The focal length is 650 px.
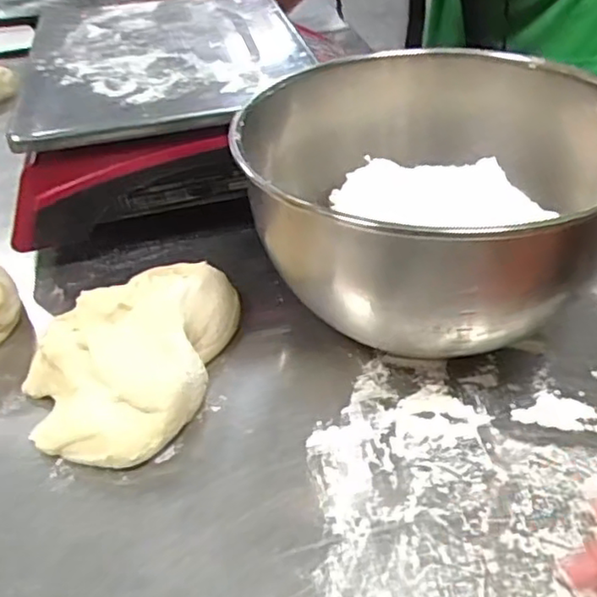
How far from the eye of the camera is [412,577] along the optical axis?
11.43 inches

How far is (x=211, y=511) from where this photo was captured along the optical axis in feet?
1.056

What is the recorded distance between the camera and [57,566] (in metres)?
0.306

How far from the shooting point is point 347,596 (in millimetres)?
285

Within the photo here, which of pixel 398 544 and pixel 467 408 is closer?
pixel 398 544

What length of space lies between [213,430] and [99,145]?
20.4cm

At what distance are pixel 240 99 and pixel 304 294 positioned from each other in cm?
15.6

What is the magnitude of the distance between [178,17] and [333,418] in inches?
16.28

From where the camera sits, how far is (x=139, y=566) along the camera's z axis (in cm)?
30.2

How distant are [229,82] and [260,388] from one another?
0.744 feet

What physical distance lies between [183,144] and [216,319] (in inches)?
5.03

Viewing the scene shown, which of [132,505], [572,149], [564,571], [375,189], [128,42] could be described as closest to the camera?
[564,571]

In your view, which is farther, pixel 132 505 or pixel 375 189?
pixel 375 189

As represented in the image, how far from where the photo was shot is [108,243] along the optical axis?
0.496 metres

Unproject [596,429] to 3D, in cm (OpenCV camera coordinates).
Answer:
(15.8, 7.0, 34.6)

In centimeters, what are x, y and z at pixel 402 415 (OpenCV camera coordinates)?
(5.7, 6.4, 35.9)

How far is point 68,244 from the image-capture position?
0.487 metres

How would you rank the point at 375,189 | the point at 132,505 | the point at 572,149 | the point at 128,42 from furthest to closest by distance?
the point at 128,42
the point at 375,189
the point at 572,149
the point at 132,505

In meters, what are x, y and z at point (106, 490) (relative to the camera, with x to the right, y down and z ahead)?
(-0.099, 0.099, 0.335)

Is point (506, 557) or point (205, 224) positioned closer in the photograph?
point (506, 557)

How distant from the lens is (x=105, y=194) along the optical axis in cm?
46.5

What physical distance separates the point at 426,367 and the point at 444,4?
1.869ft

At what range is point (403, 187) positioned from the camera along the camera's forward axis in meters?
0.476
